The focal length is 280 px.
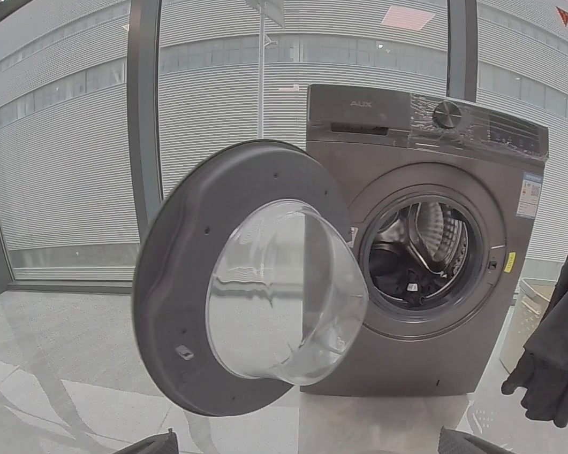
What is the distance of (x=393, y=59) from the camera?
48.99 inches

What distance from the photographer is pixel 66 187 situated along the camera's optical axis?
1484mm

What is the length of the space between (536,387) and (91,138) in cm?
201.3

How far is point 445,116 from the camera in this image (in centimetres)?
53.3

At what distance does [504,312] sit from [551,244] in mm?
1291

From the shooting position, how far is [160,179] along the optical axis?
1443 millimetres

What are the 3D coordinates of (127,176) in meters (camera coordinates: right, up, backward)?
(-0.840, 0.300, -1.427)

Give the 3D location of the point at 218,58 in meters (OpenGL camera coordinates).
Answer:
(-0.323, 0.842, -1.304)

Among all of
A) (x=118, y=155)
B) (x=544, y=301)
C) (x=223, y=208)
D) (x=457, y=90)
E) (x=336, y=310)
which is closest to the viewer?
(x=223, y=208)

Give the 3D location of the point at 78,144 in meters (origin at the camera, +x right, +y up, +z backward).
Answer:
(-1.164, 0.527, -1.419)

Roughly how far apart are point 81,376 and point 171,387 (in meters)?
0.855

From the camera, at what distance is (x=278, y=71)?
1303 mm

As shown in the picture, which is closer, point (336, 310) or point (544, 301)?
point (336, 310)

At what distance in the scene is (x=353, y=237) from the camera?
630 millimetres

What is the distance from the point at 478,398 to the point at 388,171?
79.0cm

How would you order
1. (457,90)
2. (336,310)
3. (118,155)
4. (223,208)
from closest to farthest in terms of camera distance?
1. (223,208)
2. (336,310)
3. (457,90)
4. (118,155)

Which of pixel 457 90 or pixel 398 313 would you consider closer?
pixel 398 313

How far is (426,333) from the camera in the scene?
656mm

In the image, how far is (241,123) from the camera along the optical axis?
53.86 inches

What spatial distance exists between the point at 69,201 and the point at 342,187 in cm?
169.5

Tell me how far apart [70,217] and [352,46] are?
182.6 centimetres

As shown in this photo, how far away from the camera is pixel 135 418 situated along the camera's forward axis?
0.636m

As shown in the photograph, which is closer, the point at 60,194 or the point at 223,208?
the point at 223,208
